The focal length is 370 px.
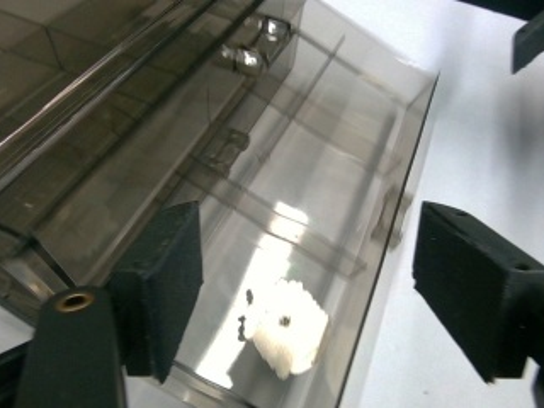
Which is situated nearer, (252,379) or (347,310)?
(252,379)

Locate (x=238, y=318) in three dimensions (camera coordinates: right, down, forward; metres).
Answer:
(-0.016, 0.054, 0.174)

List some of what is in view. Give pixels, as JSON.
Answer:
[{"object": "box", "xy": [172, 135]}]

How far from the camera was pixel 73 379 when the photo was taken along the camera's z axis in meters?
0.050

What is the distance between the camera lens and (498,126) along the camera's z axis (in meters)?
0.275

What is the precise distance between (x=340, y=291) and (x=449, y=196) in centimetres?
10.2

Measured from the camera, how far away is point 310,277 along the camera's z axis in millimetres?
189

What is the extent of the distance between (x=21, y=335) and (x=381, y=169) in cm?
21.1

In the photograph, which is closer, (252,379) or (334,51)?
(252,379)

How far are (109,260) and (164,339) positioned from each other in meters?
0.121

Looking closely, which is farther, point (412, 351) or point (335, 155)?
point (335, 155)

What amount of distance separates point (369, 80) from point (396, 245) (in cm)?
14.6

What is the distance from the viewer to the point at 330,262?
19.5cm

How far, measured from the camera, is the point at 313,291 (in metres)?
0.185

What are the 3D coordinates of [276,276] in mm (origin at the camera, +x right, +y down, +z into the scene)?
(2, 37, 188)

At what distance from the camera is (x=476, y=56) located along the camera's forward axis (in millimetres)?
326

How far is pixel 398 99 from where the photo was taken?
28.0 cm

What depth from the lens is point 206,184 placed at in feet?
0.704
